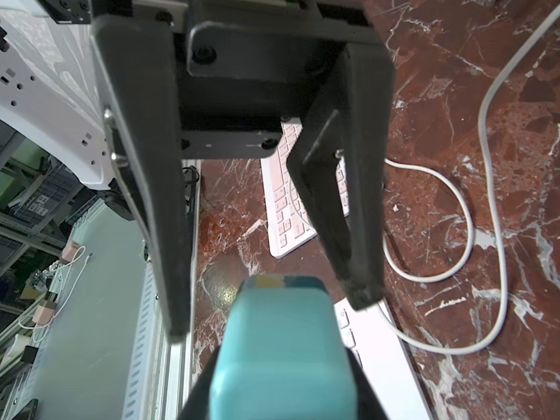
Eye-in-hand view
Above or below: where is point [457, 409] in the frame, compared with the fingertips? In the frame, point [457, 409] is below the fingertips.
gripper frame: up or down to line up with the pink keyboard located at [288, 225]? Go down.
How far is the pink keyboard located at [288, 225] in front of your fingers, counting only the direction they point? I'd say 0.270 metres.
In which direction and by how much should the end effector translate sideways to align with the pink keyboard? Looks like 0.008 metres right.
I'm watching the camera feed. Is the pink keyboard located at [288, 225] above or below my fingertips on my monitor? The pink keyboard located at [288, 225] appears above the fingertips in the 2D image.
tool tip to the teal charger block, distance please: roughly 0.039 metres
